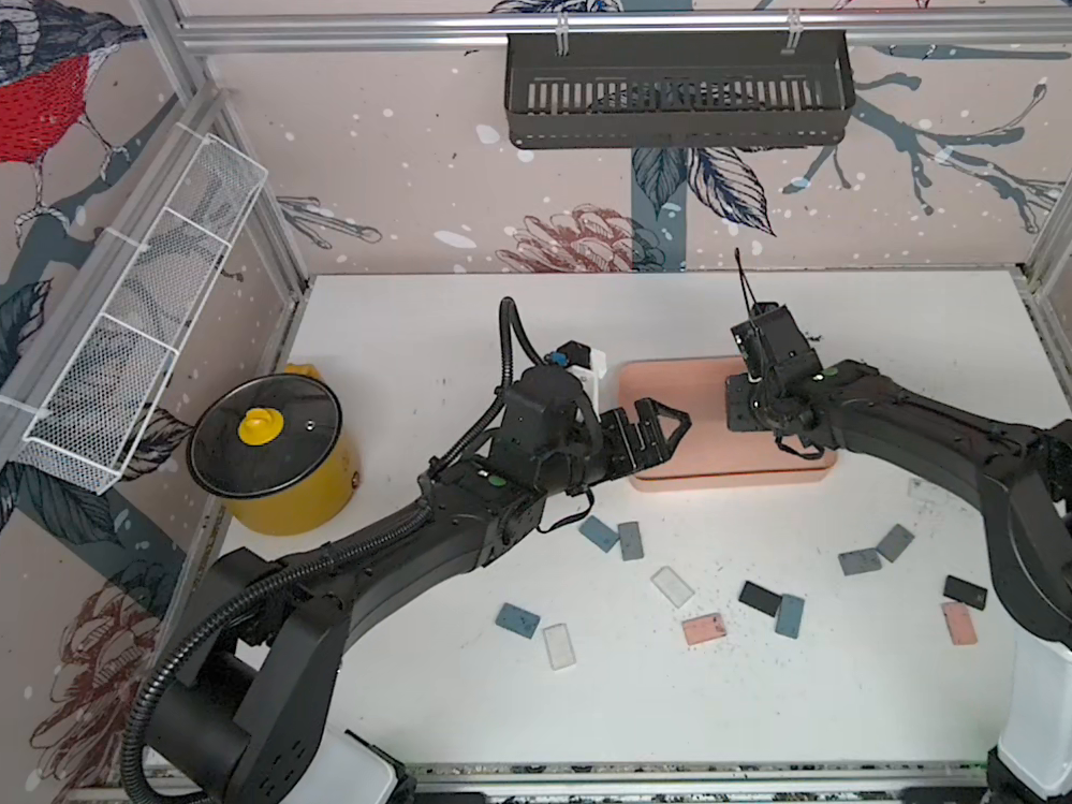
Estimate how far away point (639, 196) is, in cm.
117.1
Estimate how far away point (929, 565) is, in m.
0.939
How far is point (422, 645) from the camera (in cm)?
87.3
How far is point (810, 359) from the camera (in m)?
0.779
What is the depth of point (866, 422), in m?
0.661
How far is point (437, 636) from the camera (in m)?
0.883
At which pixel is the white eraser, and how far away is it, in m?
(678, 591), 0.901 m
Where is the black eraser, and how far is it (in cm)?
(753, 596), 90.1 cm
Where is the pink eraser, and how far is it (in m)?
(708, 627), 0.870 m
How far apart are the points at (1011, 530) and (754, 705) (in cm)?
43.8
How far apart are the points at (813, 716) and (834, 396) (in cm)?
37.1
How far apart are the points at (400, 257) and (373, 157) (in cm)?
18.5
